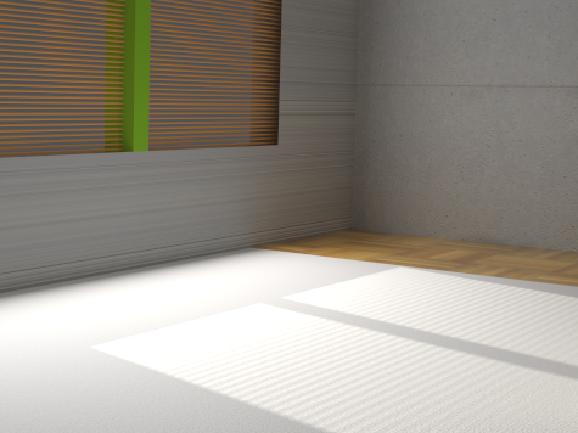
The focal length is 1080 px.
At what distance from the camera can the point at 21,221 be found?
5.24 metres

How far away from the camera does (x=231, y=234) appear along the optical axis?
686 cm

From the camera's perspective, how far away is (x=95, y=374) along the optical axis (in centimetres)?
374

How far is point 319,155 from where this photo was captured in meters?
7.74

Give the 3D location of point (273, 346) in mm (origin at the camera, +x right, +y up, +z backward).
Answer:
(-65, -512, -4285)

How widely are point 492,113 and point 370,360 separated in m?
3.86

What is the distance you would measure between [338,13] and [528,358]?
4107mm

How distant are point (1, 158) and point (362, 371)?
2173 millimetres

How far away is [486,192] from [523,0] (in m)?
1.33

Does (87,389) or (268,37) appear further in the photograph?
(268,37)

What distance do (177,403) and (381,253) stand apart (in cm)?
371

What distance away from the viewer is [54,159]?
541 cm

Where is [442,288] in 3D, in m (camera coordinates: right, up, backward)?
(0.79, -0.38, -5.76)

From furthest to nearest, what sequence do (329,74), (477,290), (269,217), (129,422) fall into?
(329,74)
(269,217)
(477,290)
(129,422)

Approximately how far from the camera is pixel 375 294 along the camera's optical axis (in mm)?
5504

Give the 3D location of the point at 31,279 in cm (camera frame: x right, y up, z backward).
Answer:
(-130, -32, -533)

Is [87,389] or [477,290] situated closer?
[87,389]

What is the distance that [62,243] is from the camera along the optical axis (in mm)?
5515

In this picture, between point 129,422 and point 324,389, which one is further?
point 324,389

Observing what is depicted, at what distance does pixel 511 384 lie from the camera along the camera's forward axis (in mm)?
3859

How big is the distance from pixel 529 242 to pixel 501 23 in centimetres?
150

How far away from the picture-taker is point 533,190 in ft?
24.6

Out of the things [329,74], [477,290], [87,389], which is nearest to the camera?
[87,389]
